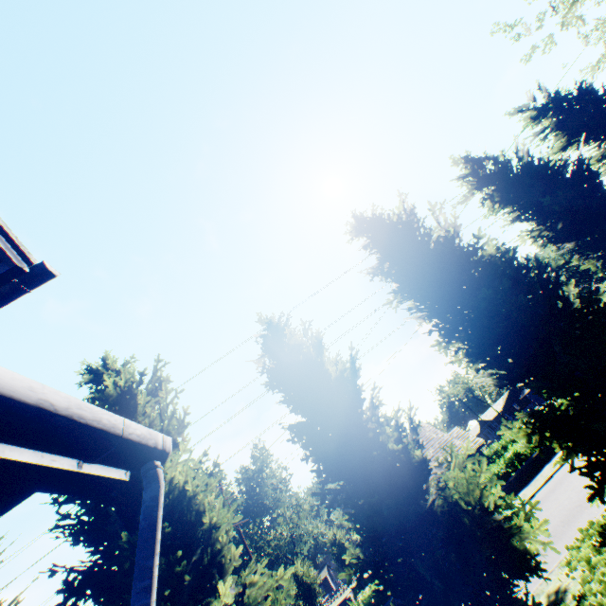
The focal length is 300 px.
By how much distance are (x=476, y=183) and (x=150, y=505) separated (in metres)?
14.9

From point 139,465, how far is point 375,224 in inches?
432

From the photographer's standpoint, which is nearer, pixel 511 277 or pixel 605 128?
pixel 511 277

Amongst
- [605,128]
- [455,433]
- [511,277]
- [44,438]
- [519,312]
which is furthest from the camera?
[455,433]

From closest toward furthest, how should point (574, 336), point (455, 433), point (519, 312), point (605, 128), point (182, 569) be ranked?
point (182, 569)
point (574, 336)
point (519, 312)
point (605, 128)
point (455, 433)

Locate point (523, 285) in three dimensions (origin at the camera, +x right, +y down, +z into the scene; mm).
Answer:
(6380, -508, 8781)

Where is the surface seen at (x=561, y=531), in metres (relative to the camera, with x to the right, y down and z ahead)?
(9.32, 8.26, 10.95)

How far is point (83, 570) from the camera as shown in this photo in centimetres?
673

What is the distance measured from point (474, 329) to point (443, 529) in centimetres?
567

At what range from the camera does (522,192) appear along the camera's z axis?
37.2 ft

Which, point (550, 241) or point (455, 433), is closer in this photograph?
point (550, 241)

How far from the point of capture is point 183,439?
9328mm

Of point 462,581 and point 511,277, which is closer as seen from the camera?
point 462,581

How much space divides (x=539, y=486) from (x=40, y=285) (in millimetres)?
23874

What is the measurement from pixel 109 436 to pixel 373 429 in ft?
21.0

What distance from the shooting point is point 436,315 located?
33.1ft

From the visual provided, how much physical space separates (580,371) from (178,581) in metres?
9.41

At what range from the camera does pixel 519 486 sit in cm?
2002

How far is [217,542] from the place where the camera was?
700cm

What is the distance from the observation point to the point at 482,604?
539cm

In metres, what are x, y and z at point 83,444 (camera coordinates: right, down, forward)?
(-1.06, 0.68, 1.46)

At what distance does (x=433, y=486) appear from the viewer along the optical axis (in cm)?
756

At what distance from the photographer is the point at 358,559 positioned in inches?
248
